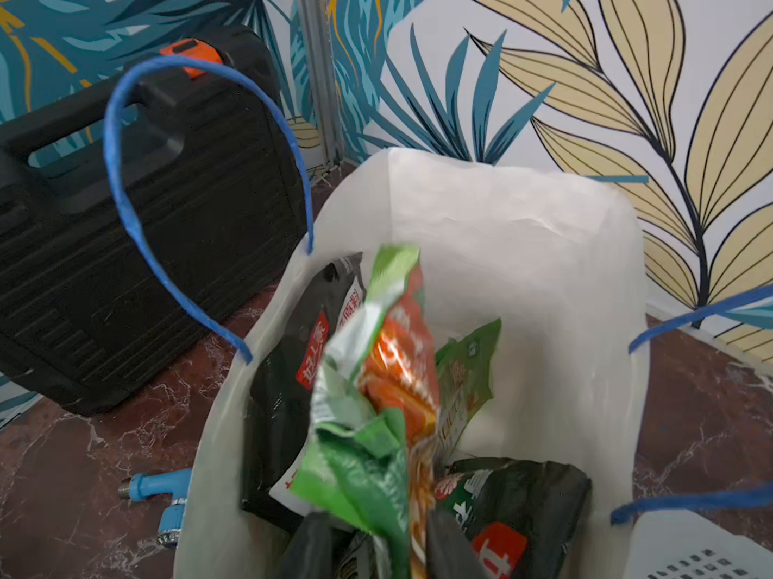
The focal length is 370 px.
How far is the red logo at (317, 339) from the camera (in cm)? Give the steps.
Actual size ≈ 4.6 cm
Edges: (303, 385), (325, 315)
Size in the image = sqrt((325 - 303)^2 + (385 - 315)^2) = 73 px
Distance from the camera = focal length * actual size / size in the image = 370 * 4.6 / 73 = 23.3 cm
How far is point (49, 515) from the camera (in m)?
0.400
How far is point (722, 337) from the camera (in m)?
0.494
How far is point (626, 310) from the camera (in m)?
0.189
